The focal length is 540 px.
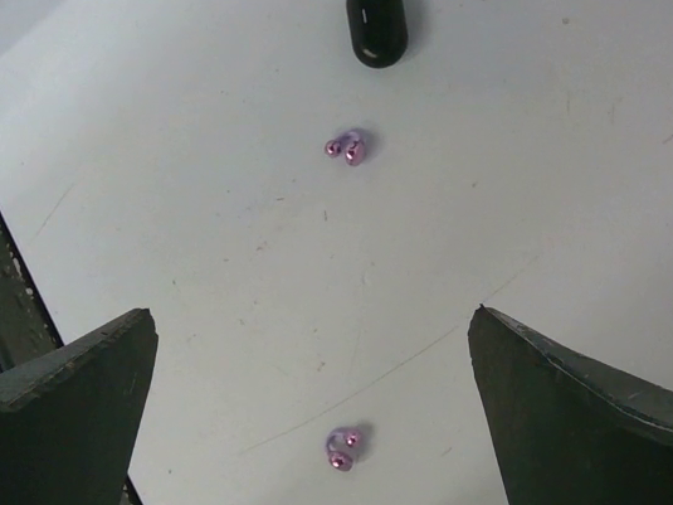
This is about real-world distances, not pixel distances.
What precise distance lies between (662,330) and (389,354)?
179 mm

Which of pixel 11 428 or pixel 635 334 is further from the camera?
pixel 635 334

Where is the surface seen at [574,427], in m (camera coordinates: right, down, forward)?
(0.040, 0.029, 0.092)

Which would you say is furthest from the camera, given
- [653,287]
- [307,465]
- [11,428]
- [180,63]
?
[180,63]

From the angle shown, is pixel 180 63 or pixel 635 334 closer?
pixel 635 334

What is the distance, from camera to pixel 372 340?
0.39 meters

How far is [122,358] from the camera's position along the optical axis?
0.12 meters

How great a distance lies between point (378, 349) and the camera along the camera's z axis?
39.1cm

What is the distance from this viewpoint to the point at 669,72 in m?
0.36

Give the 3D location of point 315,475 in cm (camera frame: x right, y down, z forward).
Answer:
(-1.6, 16.4, 39.6)

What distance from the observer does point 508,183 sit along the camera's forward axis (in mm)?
379

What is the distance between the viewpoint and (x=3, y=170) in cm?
45.3

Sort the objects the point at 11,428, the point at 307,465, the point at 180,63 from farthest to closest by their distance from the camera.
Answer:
the point at 180,63 > the point at 307,465 > the point at 11,428

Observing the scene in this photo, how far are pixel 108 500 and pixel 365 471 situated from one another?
303 mm

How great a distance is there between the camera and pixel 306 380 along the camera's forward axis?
1.309ft

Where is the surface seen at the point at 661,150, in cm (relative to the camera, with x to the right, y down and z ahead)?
(21.3, -6.7, 36.3)

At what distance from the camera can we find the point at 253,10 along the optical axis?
417 millimetres

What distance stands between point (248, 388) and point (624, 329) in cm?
26.6

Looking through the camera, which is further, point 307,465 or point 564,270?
point 307,465

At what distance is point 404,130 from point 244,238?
0.469 ft

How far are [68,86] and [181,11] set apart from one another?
11.5 cm

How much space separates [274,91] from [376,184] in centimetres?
10.7

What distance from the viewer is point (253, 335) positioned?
1.338 ft
